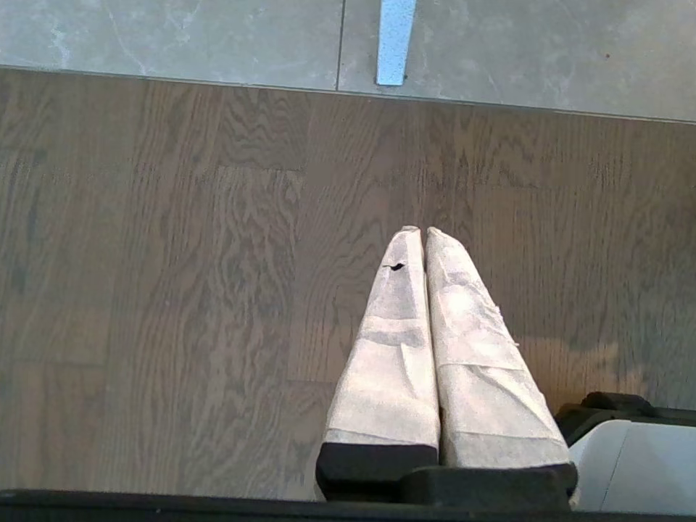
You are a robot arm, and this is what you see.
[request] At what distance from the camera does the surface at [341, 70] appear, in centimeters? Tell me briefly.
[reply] From the viewpoint of this photo, the surface at [341, 70] is 74.9cm away.
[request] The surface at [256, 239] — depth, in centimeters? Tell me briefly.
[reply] Looking through the camera, the surface at [256, 239] is about 70.8cm away.
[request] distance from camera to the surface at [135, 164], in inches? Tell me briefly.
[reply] Looking through the camera, the surface at [135, 164] is about 28.6in away.
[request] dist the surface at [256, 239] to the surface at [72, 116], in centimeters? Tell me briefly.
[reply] The direct distance between the surface at [256, 239] and the surface at [72, 116] works out to 34.1cm.
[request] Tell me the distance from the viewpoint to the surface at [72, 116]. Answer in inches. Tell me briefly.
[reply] The estimated depth of the surface at [72, 116] from the camera is 29.2in.
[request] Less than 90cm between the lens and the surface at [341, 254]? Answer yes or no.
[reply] Yes.
